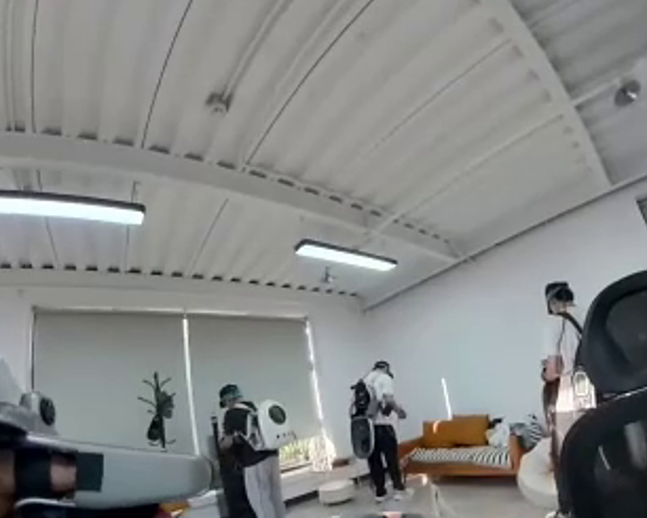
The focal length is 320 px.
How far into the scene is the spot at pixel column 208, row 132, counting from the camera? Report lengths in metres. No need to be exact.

2.2 m

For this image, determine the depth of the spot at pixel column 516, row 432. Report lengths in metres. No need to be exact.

2.3 m

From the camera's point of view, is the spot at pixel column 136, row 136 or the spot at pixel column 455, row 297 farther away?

the spot at pixel column 455, row 297

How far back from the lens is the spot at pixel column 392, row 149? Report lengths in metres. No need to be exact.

2.5 m

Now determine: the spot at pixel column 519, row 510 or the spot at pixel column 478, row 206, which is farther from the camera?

the spot at pixel column 478, row 206

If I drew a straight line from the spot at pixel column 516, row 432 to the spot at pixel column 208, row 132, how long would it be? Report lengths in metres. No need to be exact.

3.5 m

